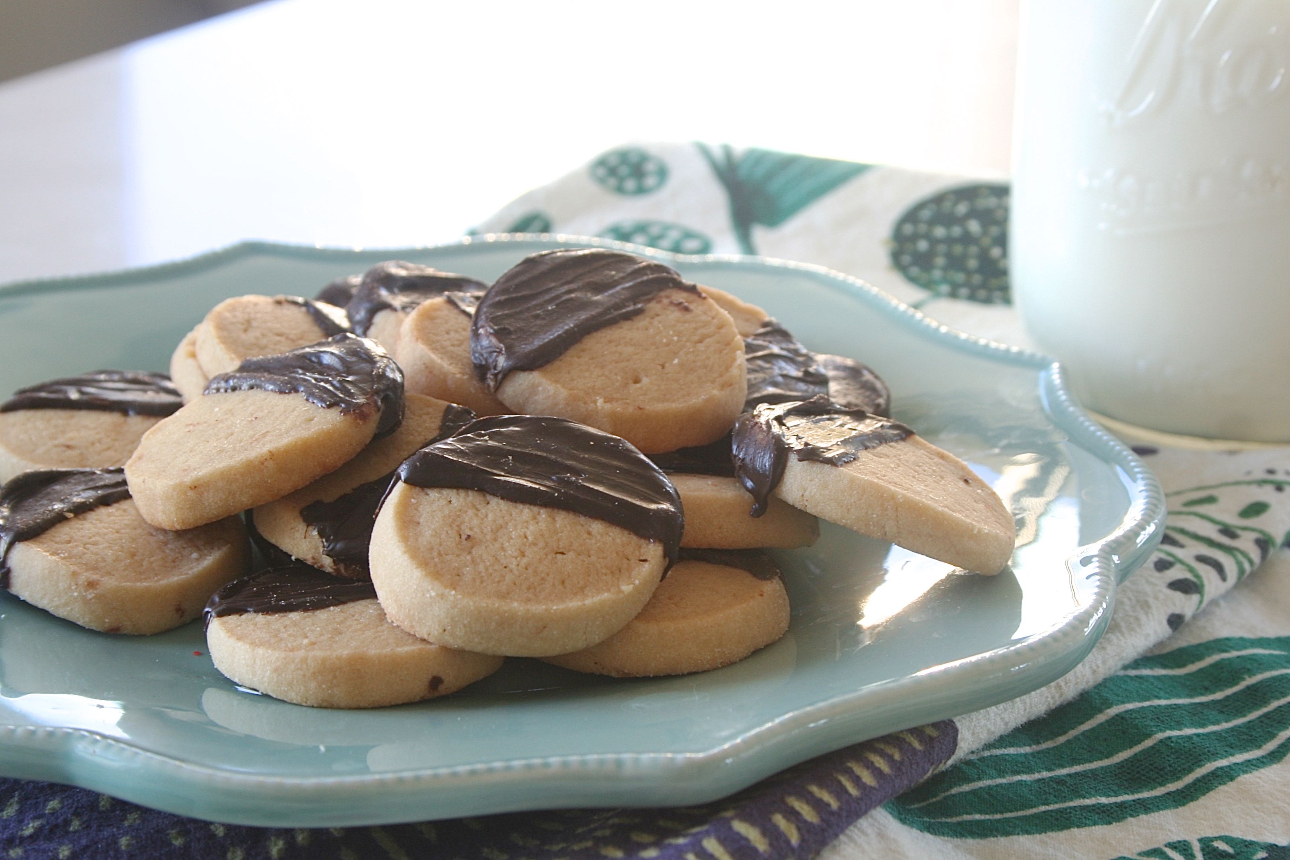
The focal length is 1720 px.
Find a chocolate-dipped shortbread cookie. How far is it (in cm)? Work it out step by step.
Pixel: (523, 537)
Endpoints: (370, 560), (680, 513)
Span in the image = √((680 − 370)² + (560 − 513)²) = 314 px
True span ≈ 5.4 cm
Depth = focal length × true span / span in the image = 1720 × 5.4 / 314 = 29.6 cm
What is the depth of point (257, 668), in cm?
29.1
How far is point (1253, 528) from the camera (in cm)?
36.6
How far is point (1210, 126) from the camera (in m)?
0.365
